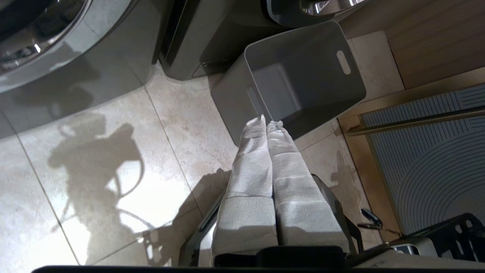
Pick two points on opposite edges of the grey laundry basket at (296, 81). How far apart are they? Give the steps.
Real span ≈ 44.4 cm
Opposite edges: (220, 113), (353, 58)
Apparent span = √((353 - 220)² + (113 - 58)²) = 144 px
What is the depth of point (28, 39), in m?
0.34
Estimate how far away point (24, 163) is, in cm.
60.6
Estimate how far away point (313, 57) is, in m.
0.83
